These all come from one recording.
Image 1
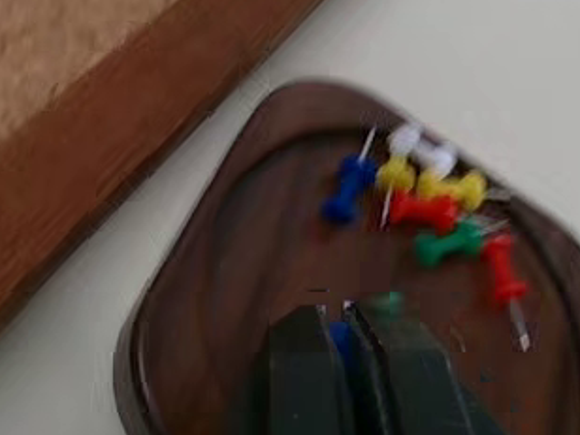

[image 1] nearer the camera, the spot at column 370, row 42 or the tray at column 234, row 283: the tray at column 234, row 283
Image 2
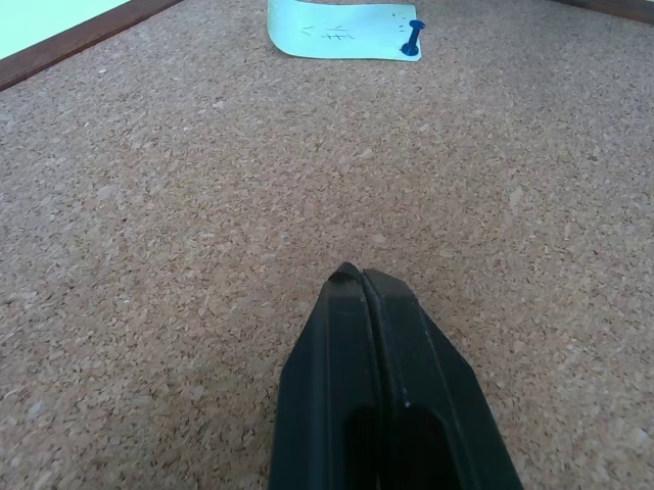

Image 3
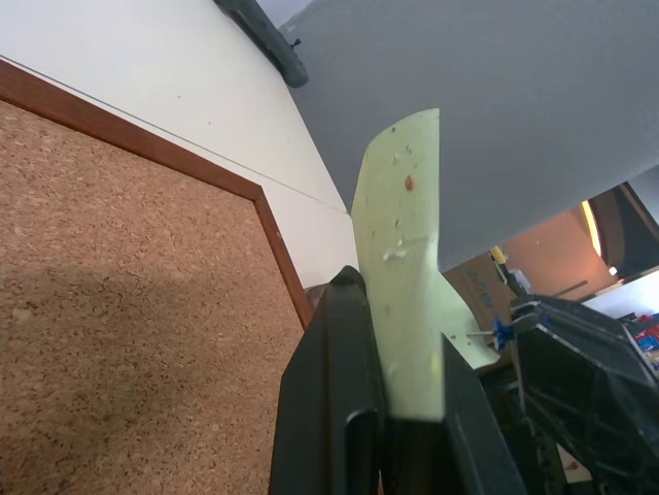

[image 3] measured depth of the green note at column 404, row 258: 2.7 inches
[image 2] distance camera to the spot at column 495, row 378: 3.7 inches
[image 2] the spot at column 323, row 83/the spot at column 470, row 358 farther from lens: the spot at column 323, row 83
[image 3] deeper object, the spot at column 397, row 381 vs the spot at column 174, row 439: the spot at column 174, row 439
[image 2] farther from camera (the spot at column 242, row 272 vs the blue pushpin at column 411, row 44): the blue pushpin at column 411, row 44
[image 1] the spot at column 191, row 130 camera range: 5.5 inches
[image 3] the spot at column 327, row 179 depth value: 22.7 inches
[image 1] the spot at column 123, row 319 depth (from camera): 4.6 inches
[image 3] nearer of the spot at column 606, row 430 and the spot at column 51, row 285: the spot at column 606, row 430
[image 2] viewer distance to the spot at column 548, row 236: 4.6 inches
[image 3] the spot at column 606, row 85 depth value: 22.3 inches
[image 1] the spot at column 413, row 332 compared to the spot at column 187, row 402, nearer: the spot at column 413, row 332
